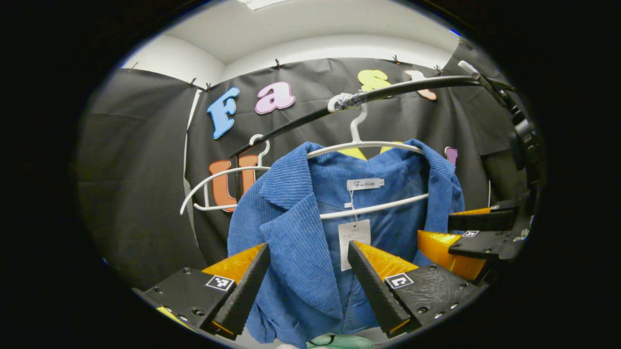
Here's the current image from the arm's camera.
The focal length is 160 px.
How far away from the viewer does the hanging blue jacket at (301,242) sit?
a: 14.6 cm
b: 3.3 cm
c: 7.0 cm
a: 14.6 cm
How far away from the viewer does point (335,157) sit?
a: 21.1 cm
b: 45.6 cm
a: 21.1 cm
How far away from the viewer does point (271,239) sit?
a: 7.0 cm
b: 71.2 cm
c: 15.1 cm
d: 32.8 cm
c: 15.1 cm
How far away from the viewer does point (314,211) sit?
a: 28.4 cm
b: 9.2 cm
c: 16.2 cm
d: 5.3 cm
c: 16.2 cm
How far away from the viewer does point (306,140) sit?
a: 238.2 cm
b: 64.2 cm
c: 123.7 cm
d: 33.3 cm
b: 64.2 cm
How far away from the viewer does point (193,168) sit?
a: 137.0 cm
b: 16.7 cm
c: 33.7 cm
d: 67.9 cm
d: 67.9 cm
